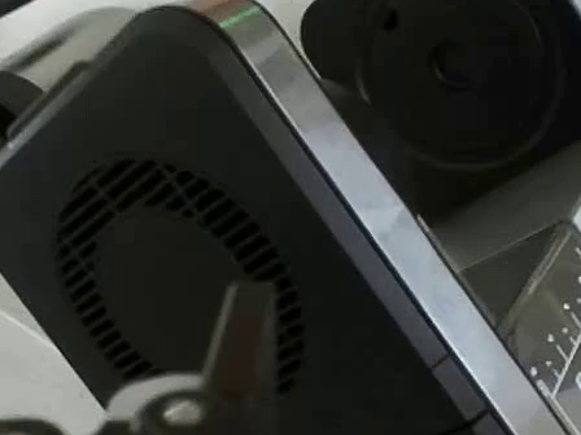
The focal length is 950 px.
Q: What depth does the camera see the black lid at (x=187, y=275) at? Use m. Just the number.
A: 0.355
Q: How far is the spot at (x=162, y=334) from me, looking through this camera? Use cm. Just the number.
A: 37.7
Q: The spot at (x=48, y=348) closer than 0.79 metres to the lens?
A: no
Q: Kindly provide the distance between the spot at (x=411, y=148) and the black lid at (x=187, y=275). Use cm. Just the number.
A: 31.7
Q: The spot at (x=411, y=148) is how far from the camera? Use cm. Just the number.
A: 64.0
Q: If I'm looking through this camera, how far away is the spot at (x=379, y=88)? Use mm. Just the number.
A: 633
